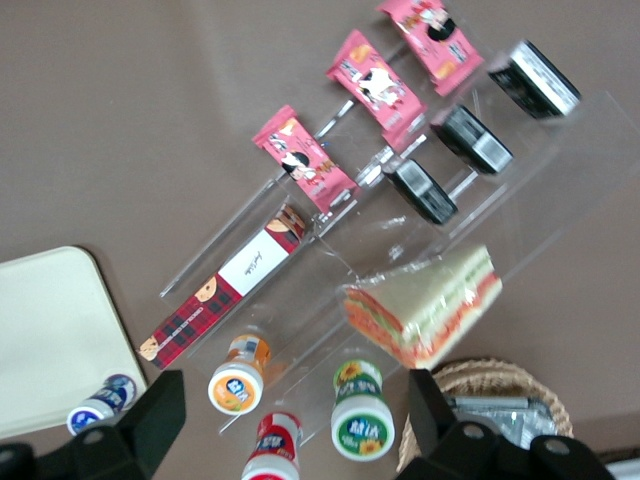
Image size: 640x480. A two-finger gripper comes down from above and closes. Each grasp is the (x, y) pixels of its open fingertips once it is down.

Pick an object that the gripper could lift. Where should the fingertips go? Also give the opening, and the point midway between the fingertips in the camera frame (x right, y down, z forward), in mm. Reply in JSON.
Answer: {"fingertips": [[203, 270], [246, 311]], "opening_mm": 72, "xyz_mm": [-120, 61, 468]}

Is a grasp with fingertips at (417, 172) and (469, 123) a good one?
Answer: No

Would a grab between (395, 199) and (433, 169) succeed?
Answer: Yes

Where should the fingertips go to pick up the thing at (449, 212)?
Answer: [[399, 206], [437, 171]]

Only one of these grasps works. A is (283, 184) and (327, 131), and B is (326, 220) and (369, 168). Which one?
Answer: A

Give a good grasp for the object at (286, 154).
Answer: [[287, 181], [328, 140]]

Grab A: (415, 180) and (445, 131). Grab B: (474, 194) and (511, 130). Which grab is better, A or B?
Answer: B

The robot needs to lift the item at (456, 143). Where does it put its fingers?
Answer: [[448, 161], [485, 121]]

